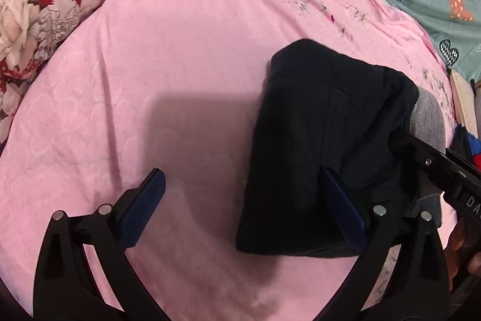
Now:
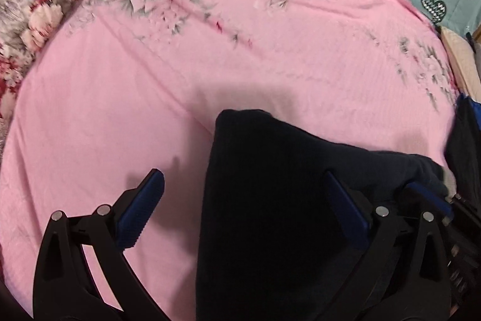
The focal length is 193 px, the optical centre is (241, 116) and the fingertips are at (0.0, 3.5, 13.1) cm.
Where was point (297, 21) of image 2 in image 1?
[371, 34]
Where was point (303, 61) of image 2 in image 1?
[377, 62]
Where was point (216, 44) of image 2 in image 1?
[332, 30]
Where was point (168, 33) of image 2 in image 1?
[297, 7]
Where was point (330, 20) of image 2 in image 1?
[387, 41]
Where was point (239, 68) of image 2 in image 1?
[348, 51]
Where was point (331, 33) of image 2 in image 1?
[388, 50]
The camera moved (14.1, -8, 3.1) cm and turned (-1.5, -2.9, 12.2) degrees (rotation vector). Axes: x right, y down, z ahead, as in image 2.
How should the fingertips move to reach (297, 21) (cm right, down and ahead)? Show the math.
Same point in image 1: (371, 34)
Lens distortion: too large to triangulate
Depth by eye ≈ 22.8 cm
Right of the camera ≈ 7.6 cm
Down from the camera ≈ -12.6 cm
From the fingertips = (right, down, depth) − fingertips = (7.6, -12.6, 22.8) − (0.0, 3.5, 13.1) = (7.6, -16.1, 9.7) cm
Would the fingertips close on that exact spot? no
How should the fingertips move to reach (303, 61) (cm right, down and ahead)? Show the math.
Same point in image 1: (377, 62)
Lens distortion: too large to triangulate
Depth by eye ≈ 20.4 cm
Right of the camera ≈ 7.0 cm
Down from the camera ≈ -6.1 cm
From the fingertips = (right, down, depth) − fingertips = (7.0, -6.1, 20.4) − (0.0, 3.5, 13.1) = (7.0, -9.6, 7.3) cm
Would the fingertips close on that exact spot? no
